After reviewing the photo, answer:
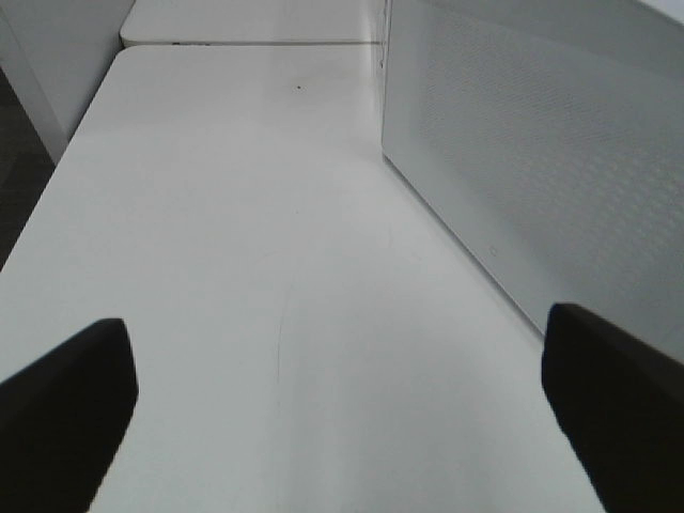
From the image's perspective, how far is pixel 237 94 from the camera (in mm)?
638

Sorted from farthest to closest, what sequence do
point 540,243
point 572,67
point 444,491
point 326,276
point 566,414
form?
point 326,276
point 540,243
point 444,491
point 572,67
point 566,414

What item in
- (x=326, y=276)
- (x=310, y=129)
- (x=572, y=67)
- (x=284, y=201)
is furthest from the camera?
(x=310, y=129)

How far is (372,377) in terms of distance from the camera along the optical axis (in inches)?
15.48

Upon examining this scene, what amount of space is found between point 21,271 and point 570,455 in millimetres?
458

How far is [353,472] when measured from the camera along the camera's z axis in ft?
1.14

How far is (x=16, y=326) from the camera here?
425 mm

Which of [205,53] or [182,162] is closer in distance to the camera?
[182,162]

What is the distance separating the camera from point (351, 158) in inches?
21.99

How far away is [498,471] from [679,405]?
306 mm

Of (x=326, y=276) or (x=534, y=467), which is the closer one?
(x=534, y=467)

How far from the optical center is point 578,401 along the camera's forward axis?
0.355ft

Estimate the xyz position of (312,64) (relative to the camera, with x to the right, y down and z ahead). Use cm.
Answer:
(-3.5, -21.7, 68.1)

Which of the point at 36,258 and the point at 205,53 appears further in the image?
the point at 205,53

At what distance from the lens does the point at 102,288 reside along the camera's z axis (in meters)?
0.45

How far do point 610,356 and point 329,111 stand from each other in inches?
21.54

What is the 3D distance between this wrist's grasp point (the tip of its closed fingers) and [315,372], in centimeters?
28.5

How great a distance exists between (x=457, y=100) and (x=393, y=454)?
261 mm

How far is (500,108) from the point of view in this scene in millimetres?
365

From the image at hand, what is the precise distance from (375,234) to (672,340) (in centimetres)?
24.9

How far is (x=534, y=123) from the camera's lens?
0.34 m

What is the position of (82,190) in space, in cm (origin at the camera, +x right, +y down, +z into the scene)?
(-25.6, -4.2, 53.0)

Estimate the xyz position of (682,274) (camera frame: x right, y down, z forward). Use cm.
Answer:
(18.1, 2.2, 28.1)

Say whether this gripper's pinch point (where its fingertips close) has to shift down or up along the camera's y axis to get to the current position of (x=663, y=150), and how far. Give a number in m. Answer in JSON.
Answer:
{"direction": "up", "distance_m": 0.073}

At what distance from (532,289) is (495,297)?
1.63 inches

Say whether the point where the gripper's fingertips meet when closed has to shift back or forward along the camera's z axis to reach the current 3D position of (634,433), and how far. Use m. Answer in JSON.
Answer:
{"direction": "back", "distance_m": 0.031}

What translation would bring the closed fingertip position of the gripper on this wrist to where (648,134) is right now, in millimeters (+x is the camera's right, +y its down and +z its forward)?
(157, -82, 150)
